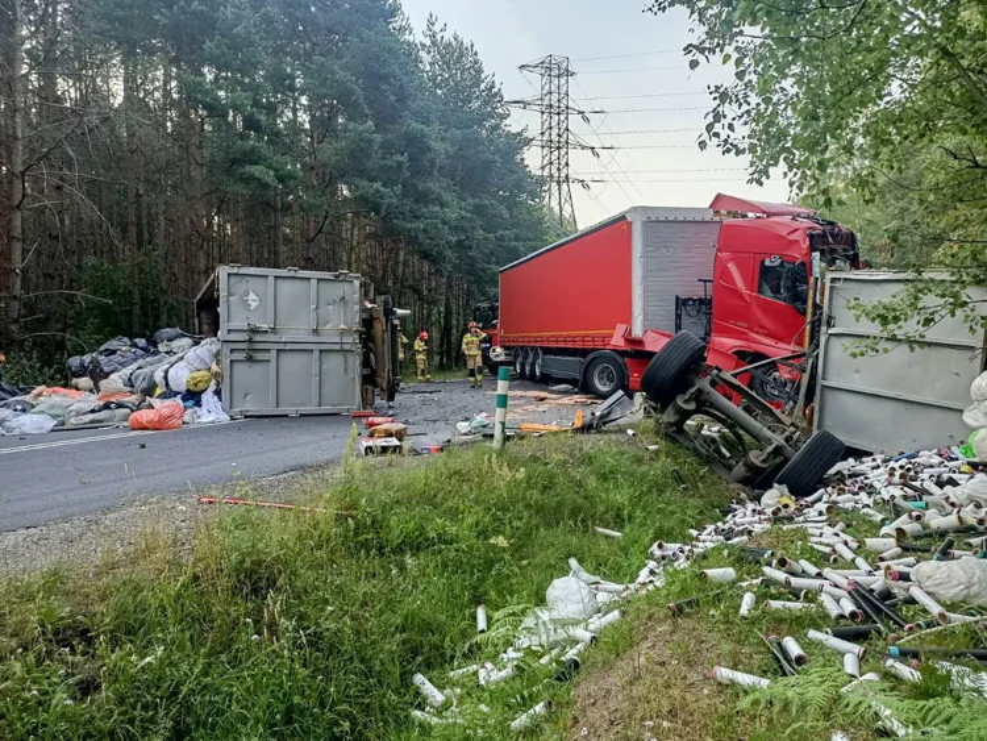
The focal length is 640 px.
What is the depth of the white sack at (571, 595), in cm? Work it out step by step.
Edge pixels: (545, 600), (597, 601)
Physical span ~ 29.2 cm
Span in pixels = sqrt((597 - 545)**2 + (601 - 600)**2) = 52 px
Depth = focal length * physical span / span in pixels = 640 * 29.2 / 52 = 359.4 cm
